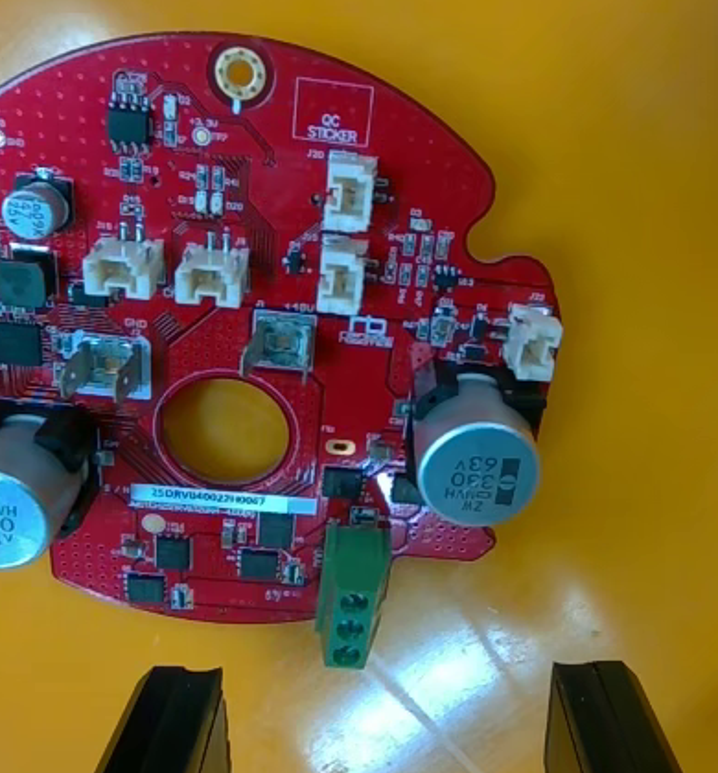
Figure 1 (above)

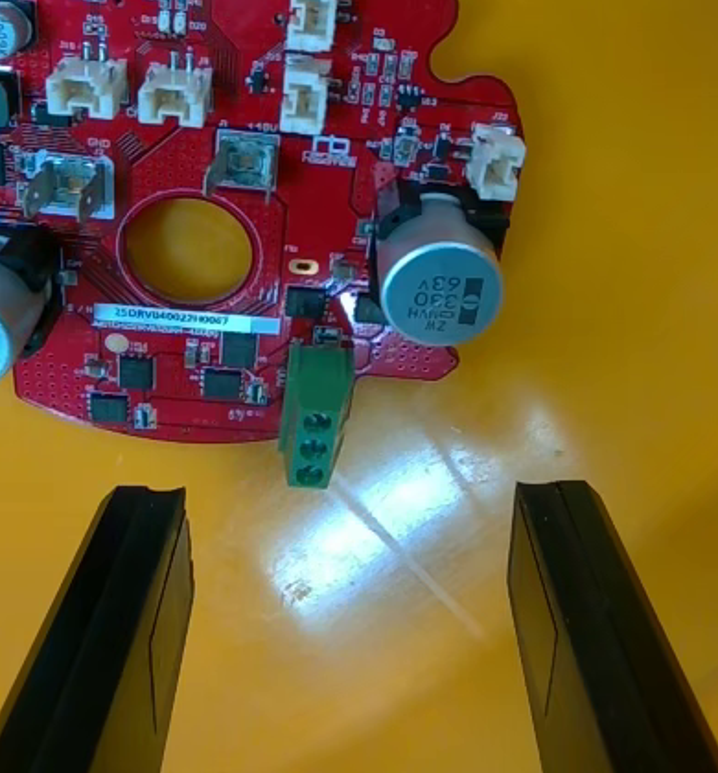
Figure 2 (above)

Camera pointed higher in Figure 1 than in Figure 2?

yes

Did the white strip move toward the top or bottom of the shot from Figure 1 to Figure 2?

top

